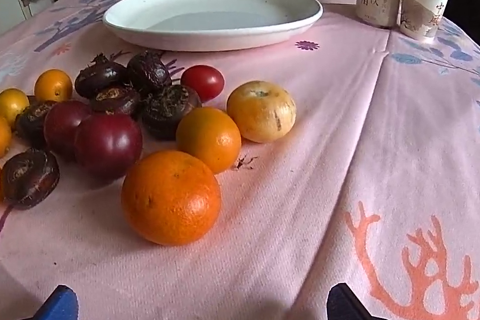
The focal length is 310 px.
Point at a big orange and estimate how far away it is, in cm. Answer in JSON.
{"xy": [169, 192], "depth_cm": 12.8}
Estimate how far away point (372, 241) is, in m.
0.138
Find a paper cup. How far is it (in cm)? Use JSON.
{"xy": [426, 0], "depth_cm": 24.9}
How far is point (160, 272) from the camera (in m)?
0.139
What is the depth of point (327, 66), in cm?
25.2
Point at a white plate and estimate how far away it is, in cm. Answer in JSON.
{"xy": [222, 13], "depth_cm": 34.9}
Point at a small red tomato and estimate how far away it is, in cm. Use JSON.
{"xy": [202, 79], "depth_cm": 21.1}
